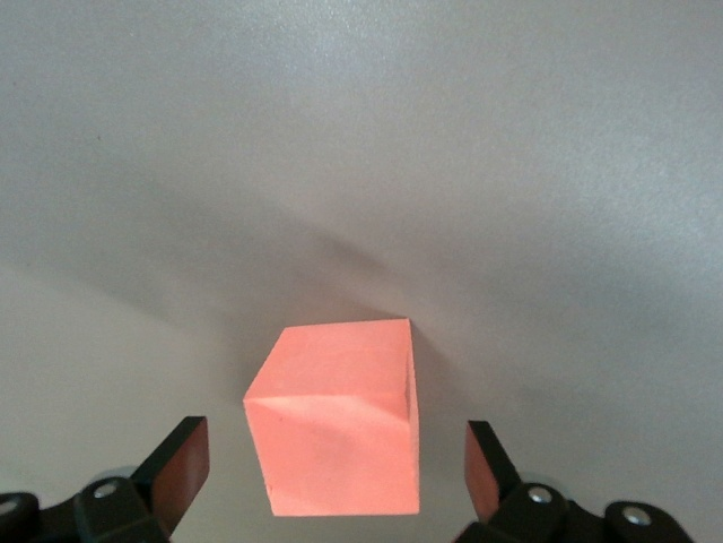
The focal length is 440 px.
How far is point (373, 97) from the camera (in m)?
0.176
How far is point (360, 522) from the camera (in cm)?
25.9
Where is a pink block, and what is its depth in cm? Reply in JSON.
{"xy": [330, 402], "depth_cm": 16.1}
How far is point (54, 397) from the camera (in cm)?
25.1
